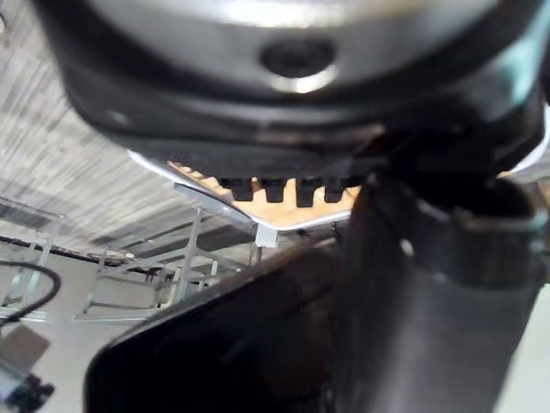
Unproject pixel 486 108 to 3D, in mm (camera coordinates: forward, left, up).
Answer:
(78, -62, 34)

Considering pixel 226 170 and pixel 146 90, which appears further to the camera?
pixel 226 170

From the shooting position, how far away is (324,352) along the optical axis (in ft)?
0.42

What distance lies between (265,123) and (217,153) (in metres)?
0.02

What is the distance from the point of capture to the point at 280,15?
0.04m

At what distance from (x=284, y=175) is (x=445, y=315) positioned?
5.0 centimetres

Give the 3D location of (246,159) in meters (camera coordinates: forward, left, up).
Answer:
(0.065, 0.010, 0.016)

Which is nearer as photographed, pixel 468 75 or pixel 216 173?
pixel 468 75

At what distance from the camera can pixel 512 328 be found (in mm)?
41

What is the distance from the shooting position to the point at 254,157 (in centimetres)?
6.3

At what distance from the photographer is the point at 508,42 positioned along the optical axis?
0.211ft

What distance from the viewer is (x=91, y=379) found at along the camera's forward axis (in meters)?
0.13

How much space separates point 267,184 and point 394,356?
2.92 inches

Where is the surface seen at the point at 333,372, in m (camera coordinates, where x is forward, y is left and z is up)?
(0.062, -0.011, -0.037)

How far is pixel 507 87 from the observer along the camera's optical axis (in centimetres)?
8.1

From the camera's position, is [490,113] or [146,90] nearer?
[146,90]

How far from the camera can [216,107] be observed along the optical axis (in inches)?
1.99

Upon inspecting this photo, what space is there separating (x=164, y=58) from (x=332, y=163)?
40 millimetres

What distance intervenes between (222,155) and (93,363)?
148 millimetres

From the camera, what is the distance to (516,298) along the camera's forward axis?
39mm

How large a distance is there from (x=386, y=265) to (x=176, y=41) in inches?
2.22
